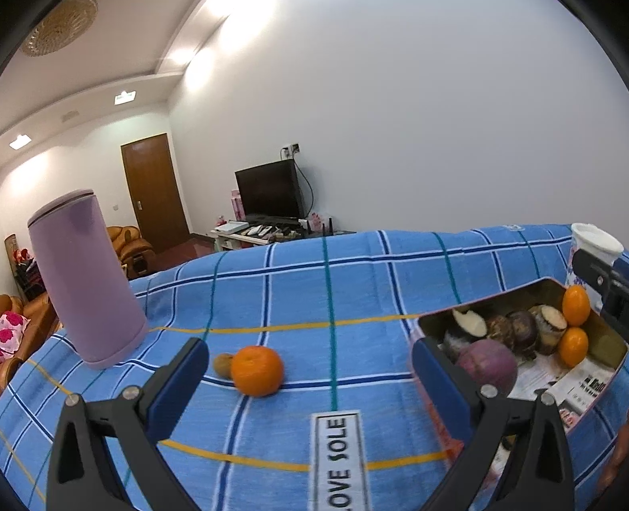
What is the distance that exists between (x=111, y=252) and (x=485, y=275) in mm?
504

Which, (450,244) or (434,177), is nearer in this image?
(450,244)

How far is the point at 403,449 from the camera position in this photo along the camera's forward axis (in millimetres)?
118

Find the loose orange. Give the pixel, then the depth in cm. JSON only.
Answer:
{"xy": [257, 371], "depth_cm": 17.6}

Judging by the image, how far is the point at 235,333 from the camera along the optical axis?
26.8 cm

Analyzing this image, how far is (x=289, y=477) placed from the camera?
0.360 ft

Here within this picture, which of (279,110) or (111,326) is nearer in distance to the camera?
(111,326)

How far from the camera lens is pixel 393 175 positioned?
4.236 feet

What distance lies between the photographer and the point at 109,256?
0.806 feet

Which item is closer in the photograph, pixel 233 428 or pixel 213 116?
pixel 233 428

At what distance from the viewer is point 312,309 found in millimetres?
276

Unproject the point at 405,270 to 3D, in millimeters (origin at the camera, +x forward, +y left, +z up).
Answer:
(286, -112, -17)

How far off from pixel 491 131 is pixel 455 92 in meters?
0.26

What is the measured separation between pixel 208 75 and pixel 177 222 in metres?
2.67

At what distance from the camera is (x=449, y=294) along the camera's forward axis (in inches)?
10.36

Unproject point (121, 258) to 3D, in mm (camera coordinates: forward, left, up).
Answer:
(2435, 2487, 2)

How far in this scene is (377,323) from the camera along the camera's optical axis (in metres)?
0.25

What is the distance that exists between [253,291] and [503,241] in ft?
1.17
